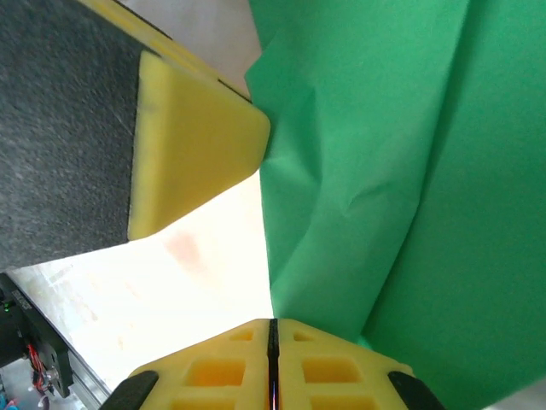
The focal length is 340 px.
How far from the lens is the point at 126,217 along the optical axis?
2.52 inches

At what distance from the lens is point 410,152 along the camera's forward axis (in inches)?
3.06

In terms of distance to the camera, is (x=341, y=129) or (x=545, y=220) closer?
(x=545, y=220)

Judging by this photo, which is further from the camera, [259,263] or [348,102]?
[259,263]

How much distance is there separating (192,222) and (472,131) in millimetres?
106

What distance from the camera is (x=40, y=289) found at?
12.72 inches

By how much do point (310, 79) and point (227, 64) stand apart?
33 millimetres

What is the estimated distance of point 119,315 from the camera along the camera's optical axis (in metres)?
0.216

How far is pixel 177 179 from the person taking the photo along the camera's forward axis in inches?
2.64

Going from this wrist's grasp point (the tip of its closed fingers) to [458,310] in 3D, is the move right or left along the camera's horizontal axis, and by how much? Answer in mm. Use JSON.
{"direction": "right", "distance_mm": 45}

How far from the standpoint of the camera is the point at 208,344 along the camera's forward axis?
74mm

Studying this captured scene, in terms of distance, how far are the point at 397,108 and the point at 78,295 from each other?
269 mm

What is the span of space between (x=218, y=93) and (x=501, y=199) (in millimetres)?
63

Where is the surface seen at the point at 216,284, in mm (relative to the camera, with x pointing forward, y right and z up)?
(141, -24, -32)

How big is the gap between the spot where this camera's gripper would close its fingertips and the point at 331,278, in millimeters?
22

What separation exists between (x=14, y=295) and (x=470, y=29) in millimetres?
470

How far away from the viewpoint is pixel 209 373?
0.072 meters

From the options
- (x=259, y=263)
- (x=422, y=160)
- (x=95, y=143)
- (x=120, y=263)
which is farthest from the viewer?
(x=120, y=263)

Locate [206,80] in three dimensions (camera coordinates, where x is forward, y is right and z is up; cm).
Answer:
(6.7, -1.3, 2.6)

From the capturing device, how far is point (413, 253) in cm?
8.5

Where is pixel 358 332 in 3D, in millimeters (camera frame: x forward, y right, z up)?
(93, 24, -34)

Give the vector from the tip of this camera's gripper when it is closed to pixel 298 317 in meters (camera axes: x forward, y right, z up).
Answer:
(0.006, 0.007, 0.003)

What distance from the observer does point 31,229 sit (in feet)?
0.196

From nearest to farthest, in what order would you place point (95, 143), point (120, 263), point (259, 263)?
point (95, 143) < point (259, 263) < point (120, 263)

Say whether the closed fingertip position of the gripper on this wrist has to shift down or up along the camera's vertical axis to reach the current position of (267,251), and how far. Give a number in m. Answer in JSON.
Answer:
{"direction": "up", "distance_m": 0.022}

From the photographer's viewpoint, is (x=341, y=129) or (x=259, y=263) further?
(x=259, y=263)
